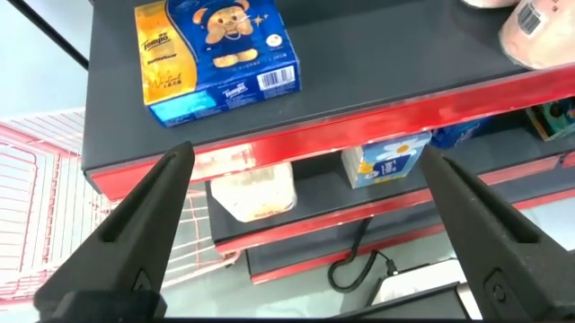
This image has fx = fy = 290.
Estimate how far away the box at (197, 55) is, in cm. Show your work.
True size ~ 15.4 cm
Edges: (141, 69), (286, 33)
Size in pixels = sqrt((286 - 141)**2 + (69 - 33)**2) = 149 px
Depth = focal length * true size / size in pixels = 290 * 15.4 / 149 = 30.0 cm
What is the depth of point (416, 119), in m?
0.338
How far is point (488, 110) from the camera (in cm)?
34.6
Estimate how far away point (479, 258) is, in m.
0.088
